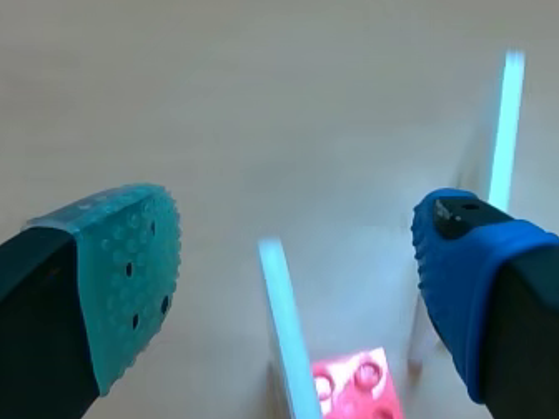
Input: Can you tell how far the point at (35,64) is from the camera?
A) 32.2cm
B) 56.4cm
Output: A
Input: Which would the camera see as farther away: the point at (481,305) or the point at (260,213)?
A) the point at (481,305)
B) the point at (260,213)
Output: B
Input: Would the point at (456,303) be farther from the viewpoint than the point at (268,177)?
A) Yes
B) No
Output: B
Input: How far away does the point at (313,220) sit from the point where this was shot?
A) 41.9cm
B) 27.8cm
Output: B
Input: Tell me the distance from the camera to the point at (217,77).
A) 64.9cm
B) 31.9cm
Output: B
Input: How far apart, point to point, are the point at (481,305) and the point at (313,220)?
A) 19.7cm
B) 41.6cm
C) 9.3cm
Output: A
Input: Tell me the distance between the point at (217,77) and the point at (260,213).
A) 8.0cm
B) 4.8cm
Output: A
